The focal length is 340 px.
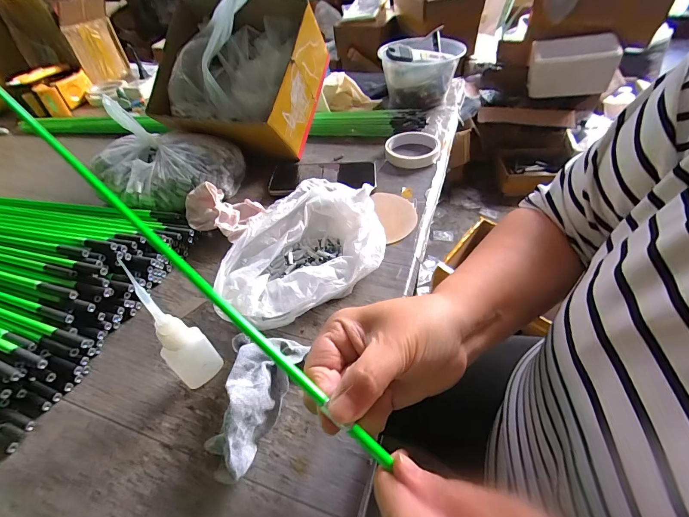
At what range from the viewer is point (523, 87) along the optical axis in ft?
4.822

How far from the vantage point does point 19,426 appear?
28.5 centimetres

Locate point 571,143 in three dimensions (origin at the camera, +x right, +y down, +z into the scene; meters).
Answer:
(1.035, -0.525, 1.529)

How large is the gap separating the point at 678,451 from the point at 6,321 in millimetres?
506

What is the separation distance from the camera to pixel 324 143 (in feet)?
1.969

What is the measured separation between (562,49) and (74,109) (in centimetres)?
163.7

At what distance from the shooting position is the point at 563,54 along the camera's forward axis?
131.4 centimetres

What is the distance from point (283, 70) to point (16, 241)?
397mm

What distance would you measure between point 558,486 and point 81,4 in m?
1.145

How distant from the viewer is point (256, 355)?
0.286 m

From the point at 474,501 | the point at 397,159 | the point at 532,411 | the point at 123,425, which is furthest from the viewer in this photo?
the point at 397,159

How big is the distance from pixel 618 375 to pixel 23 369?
44.0 cm

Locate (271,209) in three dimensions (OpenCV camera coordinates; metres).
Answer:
(-0.085, -0.057, 0.390)

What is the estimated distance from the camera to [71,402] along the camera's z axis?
0.306 metres

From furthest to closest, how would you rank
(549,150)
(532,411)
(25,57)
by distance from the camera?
(549,150) → (25,57) → (532,411)

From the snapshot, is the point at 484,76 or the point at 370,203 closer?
the point at 370,203

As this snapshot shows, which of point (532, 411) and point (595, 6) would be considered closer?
point (532, 411)

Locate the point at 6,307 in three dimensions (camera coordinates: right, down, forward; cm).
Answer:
(-33.6, 4.9, 33.3)

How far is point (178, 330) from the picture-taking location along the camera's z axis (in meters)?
0.265

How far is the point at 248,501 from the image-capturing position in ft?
0.805

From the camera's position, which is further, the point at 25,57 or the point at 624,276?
the point at 25,57

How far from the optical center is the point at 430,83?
0.618 m

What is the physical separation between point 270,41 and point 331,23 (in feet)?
5.154
